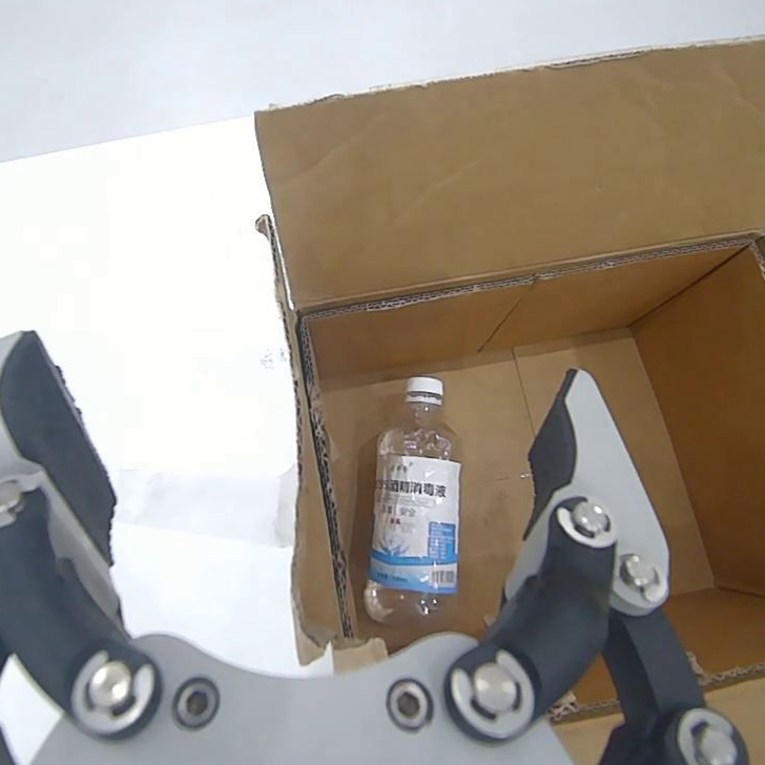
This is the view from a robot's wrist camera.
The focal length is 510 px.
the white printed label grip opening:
2.3 inches
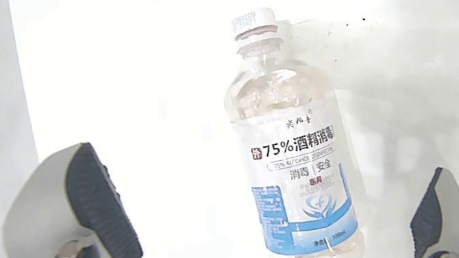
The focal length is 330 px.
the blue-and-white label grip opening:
2.3 inches
